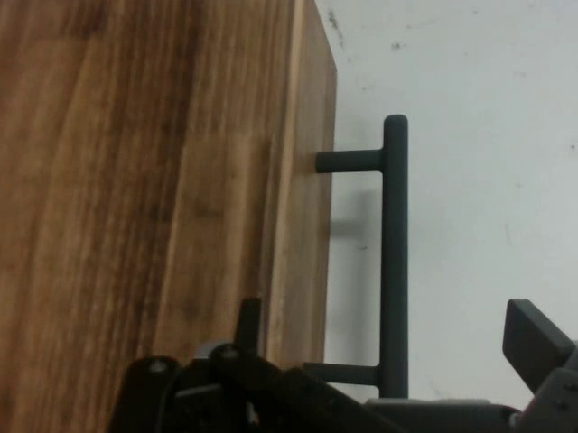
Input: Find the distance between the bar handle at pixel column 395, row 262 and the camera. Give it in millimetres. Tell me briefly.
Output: Around 303mm.
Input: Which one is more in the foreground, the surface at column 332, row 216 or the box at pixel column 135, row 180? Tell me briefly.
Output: The box at pixel column 135, row 180 is nearer.
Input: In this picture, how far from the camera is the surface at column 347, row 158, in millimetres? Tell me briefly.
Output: That's 339mm.
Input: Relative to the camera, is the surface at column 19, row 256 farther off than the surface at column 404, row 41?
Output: no
